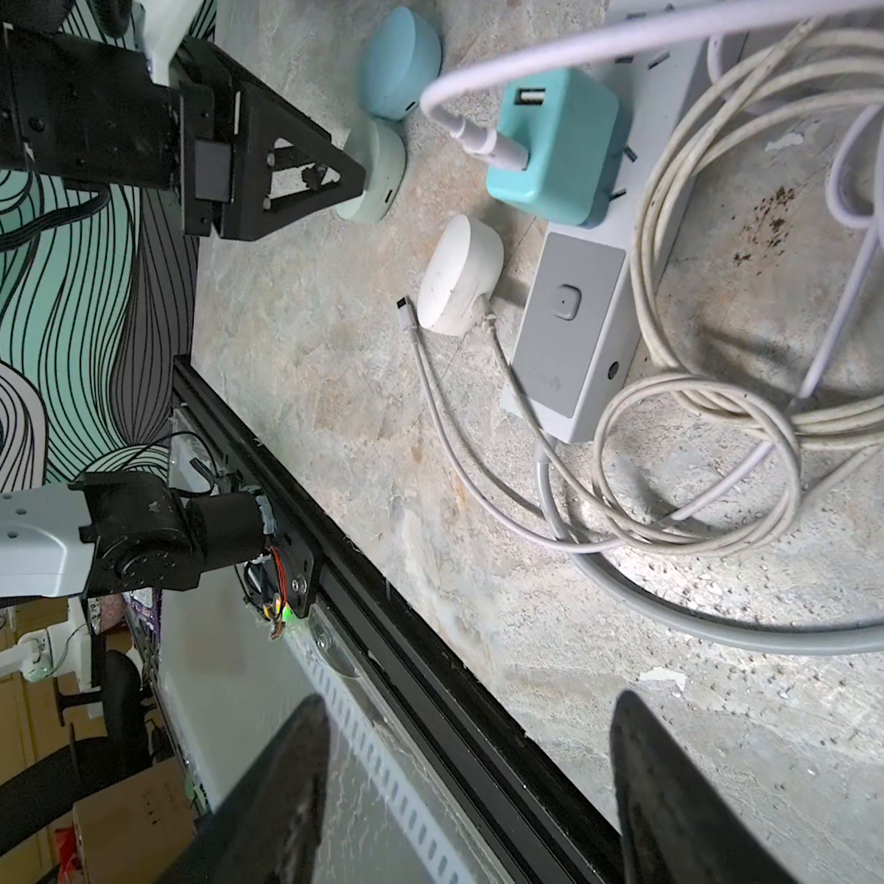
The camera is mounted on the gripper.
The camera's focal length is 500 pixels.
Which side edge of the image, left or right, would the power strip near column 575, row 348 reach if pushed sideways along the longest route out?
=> left
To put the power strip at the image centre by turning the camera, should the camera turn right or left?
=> right
